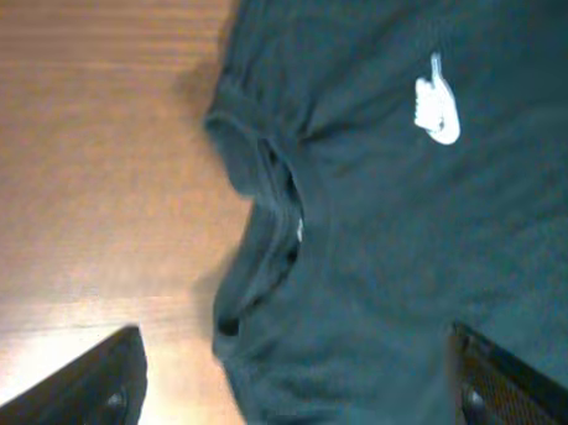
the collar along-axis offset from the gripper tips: 6.1 inches
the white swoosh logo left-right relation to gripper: right
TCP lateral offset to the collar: left 0.8 inches
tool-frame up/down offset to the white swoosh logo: up 0.8 inches
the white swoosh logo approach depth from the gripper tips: 7.0 inches
